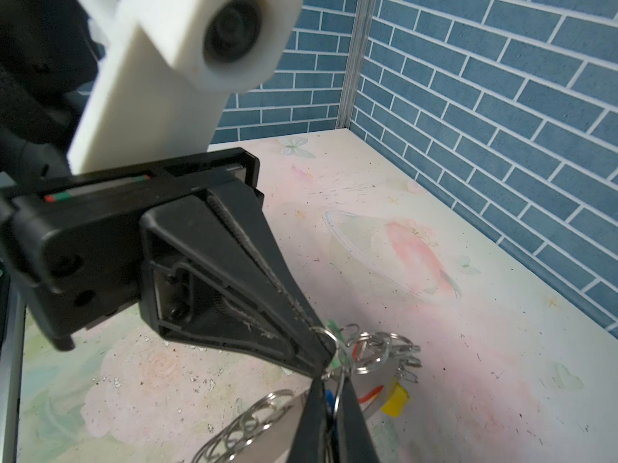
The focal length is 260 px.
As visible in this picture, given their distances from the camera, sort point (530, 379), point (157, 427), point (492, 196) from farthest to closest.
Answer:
point (492, 196) → point (530, 379) → point (157, 427)

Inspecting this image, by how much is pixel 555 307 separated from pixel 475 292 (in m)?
0.145

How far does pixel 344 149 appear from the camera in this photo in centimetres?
70.6

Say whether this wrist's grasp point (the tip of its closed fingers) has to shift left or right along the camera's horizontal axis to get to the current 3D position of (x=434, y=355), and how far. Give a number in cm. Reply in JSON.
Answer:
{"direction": "right", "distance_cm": 16.0}

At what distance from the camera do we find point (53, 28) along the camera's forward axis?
0.100 m

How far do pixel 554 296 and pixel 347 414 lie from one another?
21.99 inches

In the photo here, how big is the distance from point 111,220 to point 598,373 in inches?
22.33

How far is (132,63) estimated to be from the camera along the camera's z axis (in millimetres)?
68

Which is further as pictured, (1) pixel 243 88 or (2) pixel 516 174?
(2) pixel 516 174

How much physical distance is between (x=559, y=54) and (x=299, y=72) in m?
0.530

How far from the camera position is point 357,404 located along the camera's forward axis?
0.072 m

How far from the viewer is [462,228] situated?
53.0 cm

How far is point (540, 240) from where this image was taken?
18.34 inches

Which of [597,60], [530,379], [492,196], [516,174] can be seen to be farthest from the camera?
[492,196]

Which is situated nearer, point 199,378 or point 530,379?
point 199,378

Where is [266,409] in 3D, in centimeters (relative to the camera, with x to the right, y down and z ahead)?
(-4.3, 17.2, 26.7)

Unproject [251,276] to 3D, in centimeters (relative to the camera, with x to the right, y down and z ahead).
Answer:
(-1.8, 1.4, 8.7)

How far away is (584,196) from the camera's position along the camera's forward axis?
0.398 m

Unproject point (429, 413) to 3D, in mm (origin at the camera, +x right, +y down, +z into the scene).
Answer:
(137, 193, 279)

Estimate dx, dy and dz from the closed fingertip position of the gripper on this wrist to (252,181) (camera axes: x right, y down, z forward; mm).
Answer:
(-34, -77, 43)

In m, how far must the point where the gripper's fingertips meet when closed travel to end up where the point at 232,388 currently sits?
0.230

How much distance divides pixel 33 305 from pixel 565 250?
0.646 metres

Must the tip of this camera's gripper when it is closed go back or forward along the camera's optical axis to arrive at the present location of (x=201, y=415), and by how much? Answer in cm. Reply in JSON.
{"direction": "forward", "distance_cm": 16.7}

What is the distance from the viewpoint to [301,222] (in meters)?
0.480

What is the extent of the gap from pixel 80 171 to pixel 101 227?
0.075ft

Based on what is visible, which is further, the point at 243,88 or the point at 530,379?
the point at 530,379

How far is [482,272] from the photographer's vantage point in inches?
17.55
